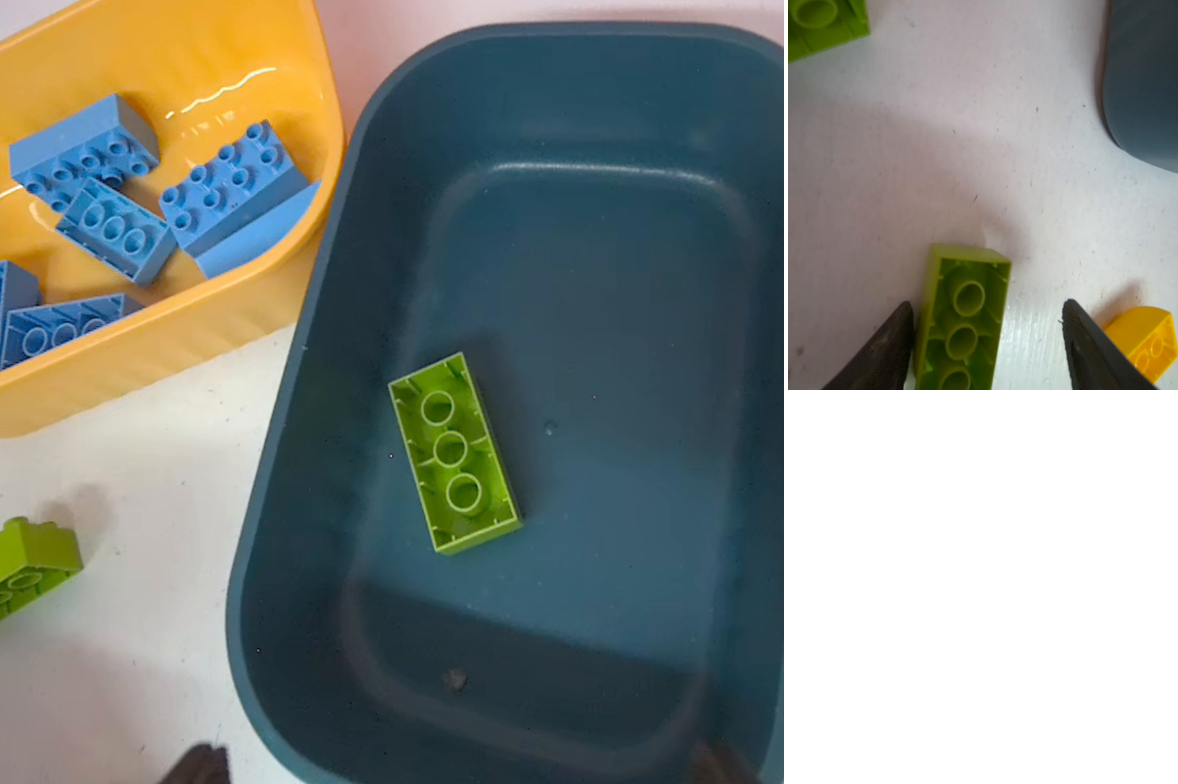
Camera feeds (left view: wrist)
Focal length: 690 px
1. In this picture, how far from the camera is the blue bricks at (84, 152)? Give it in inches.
Approx. 13.8 inches
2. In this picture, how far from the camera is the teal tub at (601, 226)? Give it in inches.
Approx. 11.0 inches
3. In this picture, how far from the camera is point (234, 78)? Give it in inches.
Approx. 14.3 inches
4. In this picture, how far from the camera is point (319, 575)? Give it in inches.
Approx. 10.1 inches
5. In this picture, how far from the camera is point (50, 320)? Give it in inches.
Approx. 13.4 inches
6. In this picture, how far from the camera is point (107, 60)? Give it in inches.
Approx. 13.7 inches
